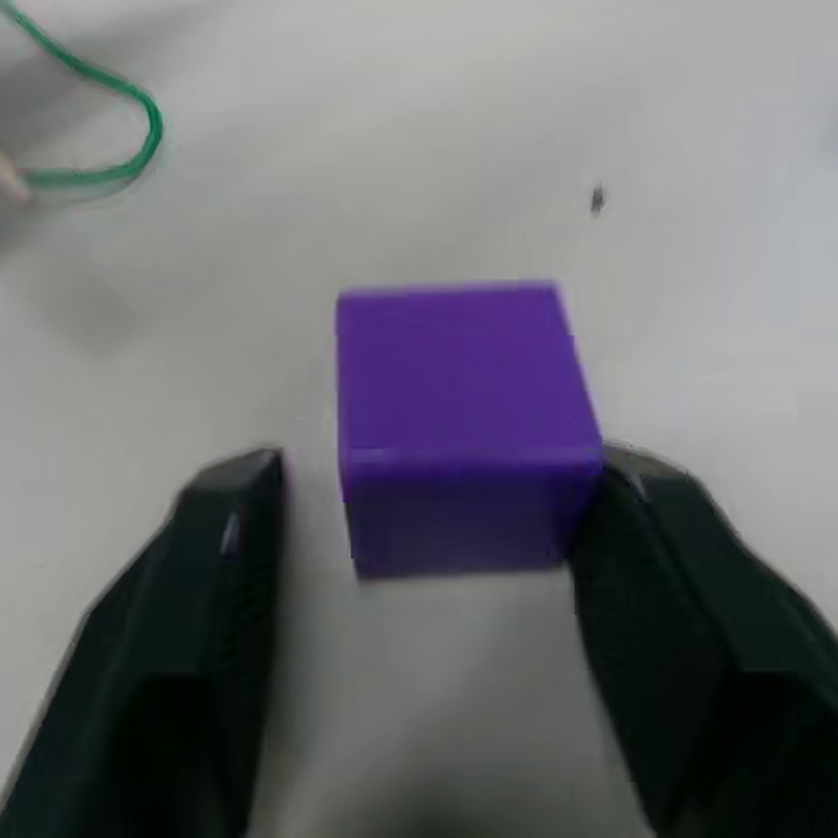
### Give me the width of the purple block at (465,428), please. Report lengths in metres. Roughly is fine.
0.03 metres

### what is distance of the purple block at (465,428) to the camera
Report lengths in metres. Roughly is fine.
0.08 metres

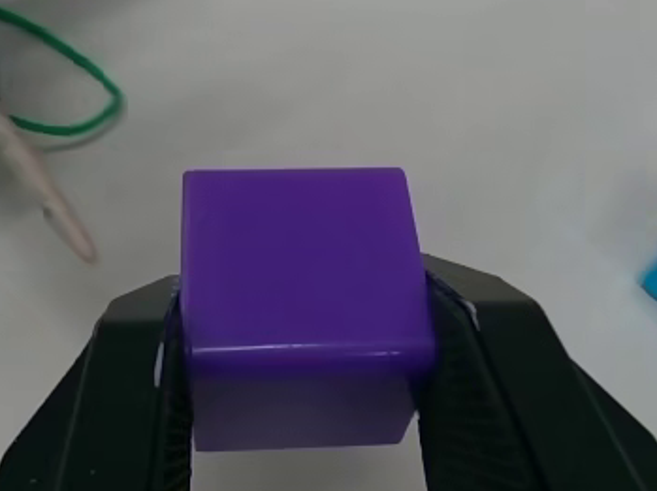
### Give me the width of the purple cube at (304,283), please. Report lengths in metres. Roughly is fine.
0.03 metres

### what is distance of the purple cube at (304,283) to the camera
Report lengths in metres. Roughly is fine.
0.08 metres

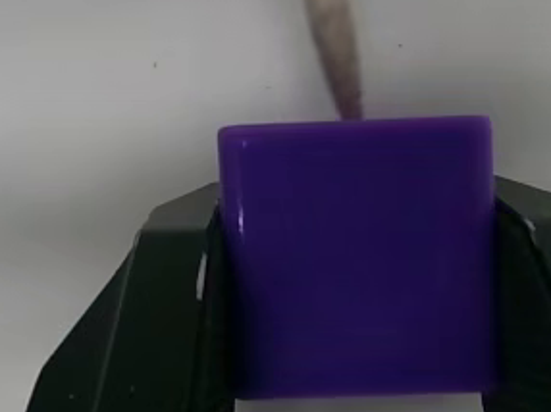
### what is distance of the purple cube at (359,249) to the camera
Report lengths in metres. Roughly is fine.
0.08 metres

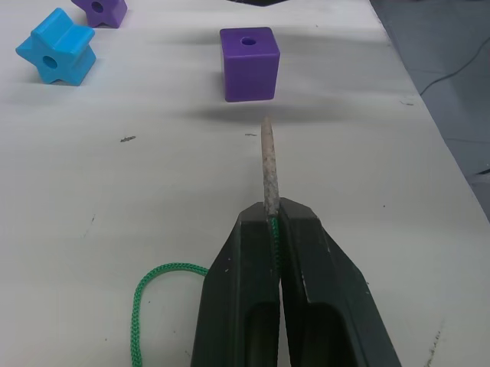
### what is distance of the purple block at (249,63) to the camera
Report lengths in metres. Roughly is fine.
0.16 metres

